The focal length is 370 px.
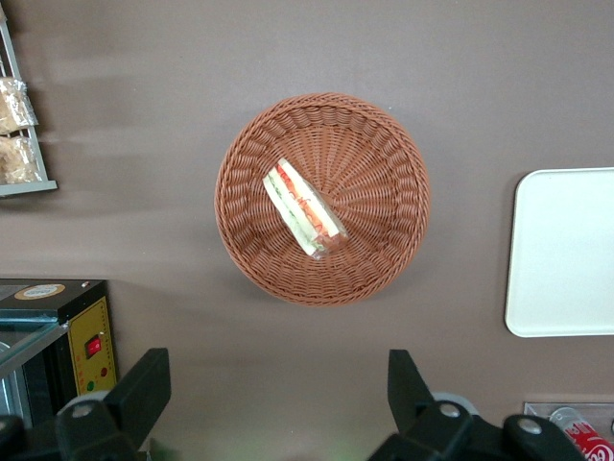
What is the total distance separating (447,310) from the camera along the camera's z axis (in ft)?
1.953

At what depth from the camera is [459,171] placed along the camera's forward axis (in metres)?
0.547

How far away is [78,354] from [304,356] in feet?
1.095

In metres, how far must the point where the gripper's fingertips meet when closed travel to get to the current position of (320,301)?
0.377

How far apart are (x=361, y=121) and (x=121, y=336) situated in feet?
1.694

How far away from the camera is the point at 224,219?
51.5 centimetres

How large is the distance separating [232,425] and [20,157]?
542 mm

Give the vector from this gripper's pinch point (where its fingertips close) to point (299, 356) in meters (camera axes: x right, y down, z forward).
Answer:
(-0.004, 0.150, 0.457)

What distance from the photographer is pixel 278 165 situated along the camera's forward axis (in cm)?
51.9

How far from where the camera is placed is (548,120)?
52.8cm

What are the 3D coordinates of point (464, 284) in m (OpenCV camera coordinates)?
(0.245, 0.078, 0.585)

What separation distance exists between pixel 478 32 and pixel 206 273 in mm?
527

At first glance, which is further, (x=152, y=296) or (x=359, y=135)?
(x=152, y=296)

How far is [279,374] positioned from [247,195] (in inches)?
12.08

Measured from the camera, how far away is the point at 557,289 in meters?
0.581

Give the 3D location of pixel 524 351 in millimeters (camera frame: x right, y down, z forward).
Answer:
(353, 190, 607)

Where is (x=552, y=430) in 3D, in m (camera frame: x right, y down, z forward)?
(0.062, 0.050, 0.094)

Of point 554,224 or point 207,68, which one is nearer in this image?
point 207,68

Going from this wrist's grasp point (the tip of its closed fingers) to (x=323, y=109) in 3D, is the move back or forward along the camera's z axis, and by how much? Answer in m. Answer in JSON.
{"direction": "forward", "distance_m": 0.326}

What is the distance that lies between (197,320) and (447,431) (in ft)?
1.863

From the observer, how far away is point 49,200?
0.572 m

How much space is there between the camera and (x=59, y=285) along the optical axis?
0.564 m

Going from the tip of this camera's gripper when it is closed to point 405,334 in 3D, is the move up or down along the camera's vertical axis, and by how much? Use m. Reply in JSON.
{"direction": "down", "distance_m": 0.109}

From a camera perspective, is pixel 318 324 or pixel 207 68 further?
pixel 318 324

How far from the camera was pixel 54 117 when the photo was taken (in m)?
0.544
